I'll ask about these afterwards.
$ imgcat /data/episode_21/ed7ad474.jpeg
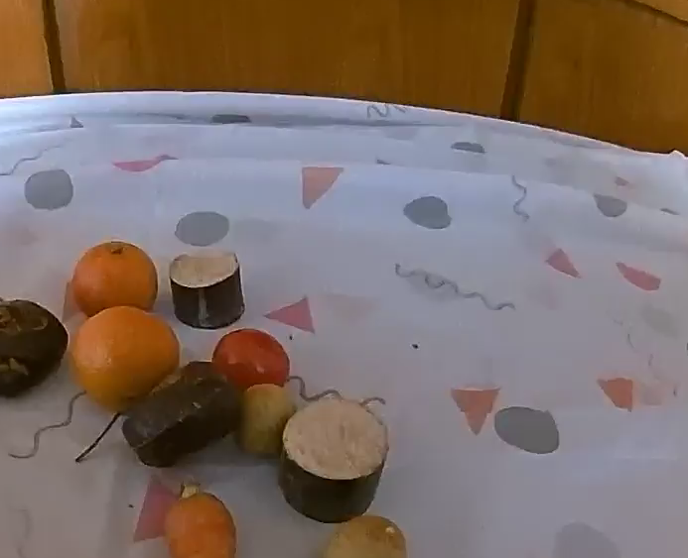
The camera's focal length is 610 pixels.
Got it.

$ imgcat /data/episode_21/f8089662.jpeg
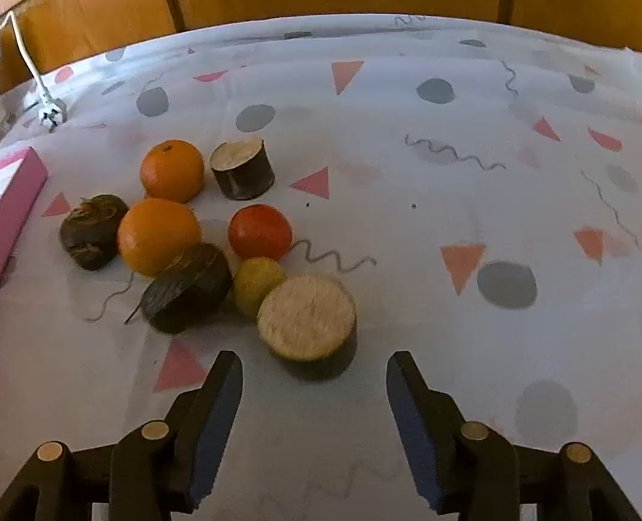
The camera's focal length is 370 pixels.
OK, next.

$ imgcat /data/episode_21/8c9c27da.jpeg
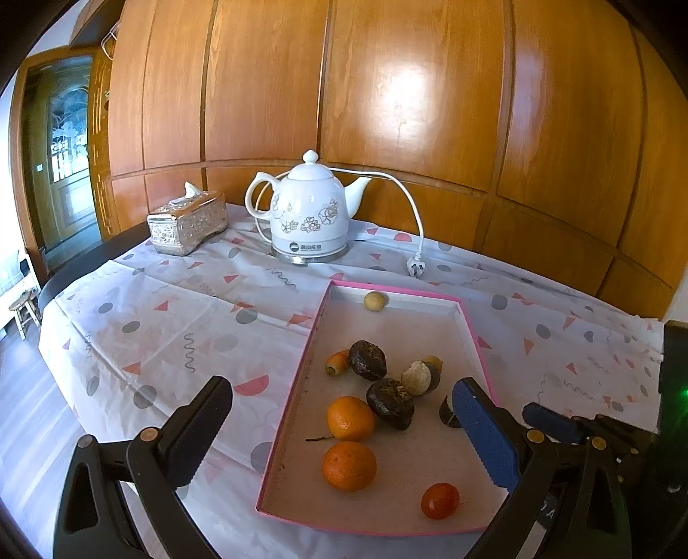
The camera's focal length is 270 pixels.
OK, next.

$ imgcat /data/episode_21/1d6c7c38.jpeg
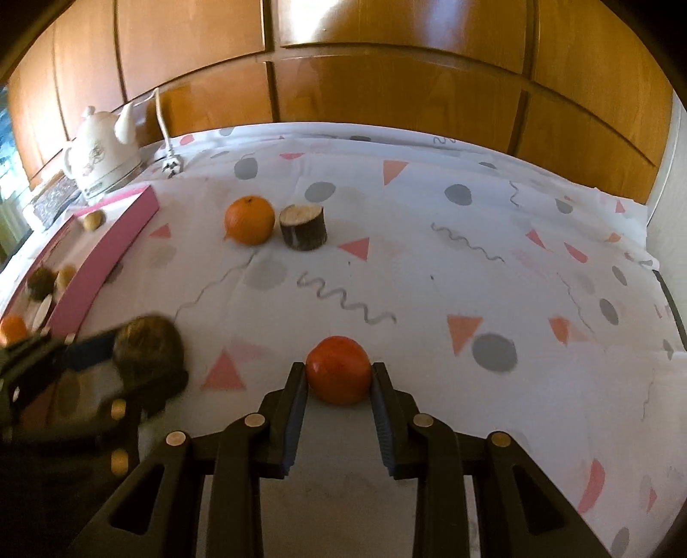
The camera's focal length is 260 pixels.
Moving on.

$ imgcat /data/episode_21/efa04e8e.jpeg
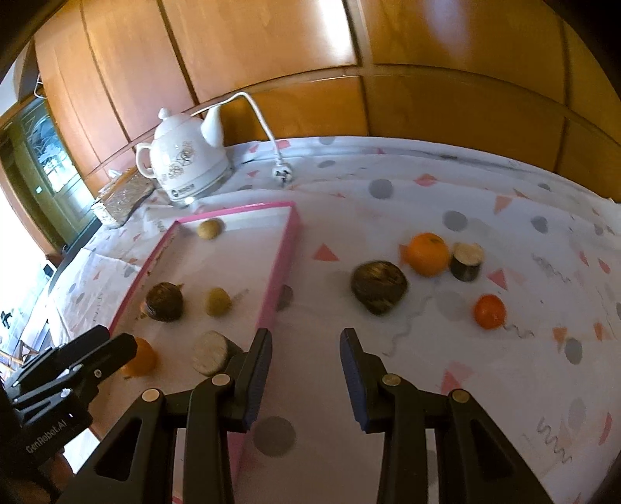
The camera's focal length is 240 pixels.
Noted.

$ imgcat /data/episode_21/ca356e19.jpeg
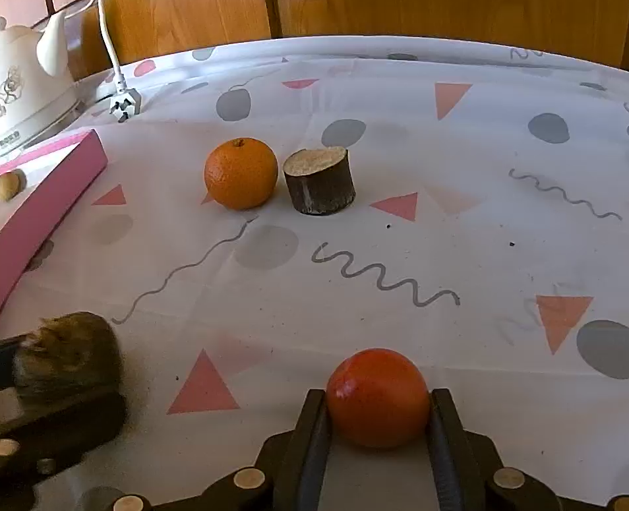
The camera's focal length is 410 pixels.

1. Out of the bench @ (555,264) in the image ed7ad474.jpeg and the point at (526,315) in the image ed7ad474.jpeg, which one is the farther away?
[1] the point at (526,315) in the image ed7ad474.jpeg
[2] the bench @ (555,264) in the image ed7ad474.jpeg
2
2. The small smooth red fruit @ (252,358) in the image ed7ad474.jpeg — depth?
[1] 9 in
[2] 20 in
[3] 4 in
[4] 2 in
1
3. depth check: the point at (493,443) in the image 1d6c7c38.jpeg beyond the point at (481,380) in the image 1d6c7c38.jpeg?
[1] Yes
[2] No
2
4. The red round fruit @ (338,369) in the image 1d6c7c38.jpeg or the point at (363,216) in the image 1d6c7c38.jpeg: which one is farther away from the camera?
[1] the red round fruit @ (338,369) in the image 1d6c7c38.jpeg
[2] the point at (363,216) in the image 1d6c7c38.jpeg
2
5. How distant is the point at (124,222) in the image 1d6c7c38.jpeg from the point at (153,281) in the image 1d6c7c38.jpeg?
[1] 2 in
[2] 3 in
2
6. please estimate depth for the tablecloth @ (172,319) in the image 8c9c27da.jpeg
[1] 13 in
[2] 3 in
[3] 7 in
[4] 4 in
1
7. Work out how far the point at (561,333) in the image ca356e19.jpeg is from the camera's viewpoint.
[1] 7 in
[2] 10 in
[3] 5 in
3
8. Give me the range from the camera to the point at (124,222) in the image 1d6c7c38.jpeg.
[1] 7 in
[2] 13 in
1
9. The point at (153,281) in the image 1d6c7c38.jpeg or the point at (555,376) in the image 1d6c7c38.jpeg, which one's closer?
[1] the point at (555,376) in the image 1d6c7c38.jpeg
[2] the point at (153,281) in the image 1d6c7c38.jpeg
1
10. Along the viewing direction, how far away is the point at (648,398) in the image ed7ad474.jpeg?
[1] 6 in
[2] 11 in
2
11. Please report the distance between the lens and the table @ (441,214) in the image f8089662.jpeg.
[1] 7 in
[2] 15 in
1
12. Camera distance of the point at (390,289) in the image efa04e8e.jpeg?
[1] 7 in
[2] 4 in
1
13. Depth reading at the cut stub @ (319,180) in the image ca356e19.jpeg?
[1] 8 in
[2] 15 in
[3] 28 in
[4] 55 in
1
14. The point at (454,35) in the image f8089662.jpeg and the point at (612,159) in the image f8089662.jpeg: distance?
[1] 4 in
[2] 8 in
2
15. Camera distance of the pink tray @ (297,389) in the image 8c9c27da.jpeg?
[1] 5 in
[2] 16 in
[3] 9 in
3
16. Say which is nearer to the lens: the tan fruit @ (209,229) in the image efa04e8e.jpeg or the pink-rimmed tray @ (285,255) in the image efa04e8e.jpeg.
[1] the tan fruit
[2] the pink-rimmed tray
2
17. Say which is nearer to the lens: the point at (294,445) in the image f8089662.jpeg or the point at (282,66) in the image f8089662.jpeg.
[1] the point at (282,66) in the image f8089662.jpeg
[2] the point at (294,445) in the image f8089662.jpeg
2
